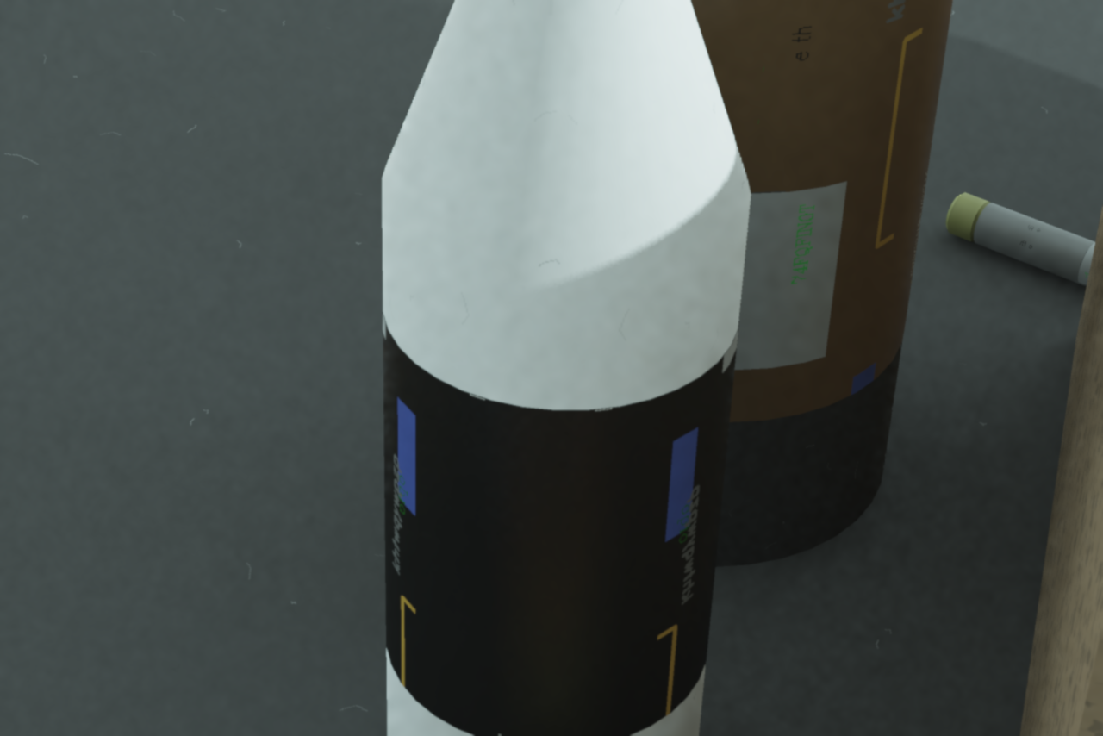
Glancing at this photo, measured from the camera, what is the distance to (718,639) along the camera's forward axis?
50.6 cm

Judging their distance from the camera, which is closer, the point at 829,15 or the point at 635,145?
the point at 635,145

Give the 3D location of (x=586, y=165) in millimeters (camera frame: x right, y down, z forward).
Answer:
(5, -30, 360)

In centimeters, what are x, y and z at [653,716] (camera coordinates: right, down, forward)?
(1.8, 6.2, 42.7)

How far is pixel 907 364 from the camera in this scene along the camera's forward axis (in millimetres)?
589

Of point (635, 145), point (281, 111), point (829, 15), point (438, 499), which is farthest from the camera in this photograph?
point (281, 111)

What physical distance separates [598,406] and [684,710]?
0.082 meters

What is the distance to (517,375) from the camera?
1.232 feet

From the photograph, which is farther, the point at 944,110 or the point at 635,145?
the point at 944,110

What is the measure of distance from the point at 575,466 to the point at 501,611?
0.113ft

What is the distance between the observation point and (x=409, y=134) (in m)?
0.378

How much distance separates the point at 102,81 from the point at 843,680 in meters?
0.307

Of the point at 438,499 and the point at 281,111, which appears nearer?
the point at 438,499

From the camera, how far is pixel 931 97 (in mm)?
484

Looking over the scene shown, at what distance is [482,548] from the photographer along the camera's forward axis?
1.307 feet

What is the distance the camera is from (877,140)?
472 mm

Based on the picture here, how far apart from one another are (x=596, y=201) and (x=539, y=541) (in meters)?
0.064

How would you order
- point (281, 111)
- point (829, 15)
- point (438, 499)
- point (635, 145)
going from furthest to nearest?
point (281, 111)
point (829, 15)
point (438, 499)
point (635, 145)

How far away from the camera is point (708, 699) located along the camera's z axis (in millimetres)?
491

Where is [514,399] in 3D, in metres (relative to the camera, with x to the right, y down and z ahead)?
(-0.006, 0.005, 0.378)

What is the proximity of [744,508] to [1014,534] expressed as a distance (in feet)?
0.218

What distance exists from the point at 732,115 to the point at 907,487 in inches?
5.04

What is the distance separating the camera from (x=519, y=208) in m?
0.362
